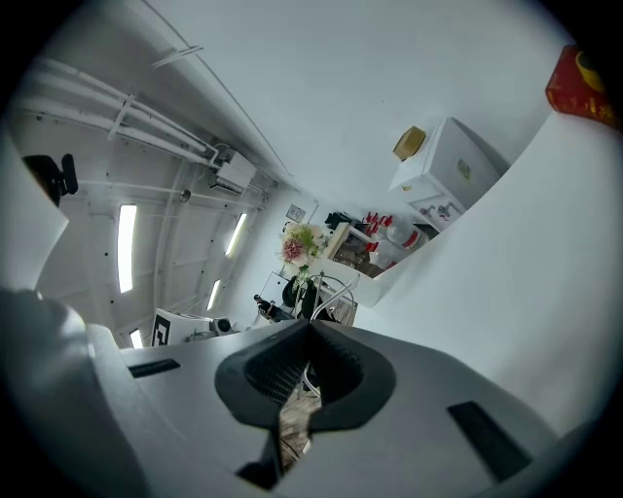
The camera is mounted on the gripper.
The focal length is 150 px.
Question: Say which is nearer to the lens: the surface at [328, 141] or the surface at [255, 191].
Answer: The surface at [328, 141]

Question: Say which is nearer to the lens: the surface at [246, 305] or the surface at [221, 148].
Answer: The surface at [221, 148]

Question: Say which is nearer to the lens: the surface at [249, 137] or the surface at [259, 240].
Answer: The surface at [249, 137]

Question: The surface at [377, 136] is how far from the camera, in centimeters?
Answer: Approx. 68 cm

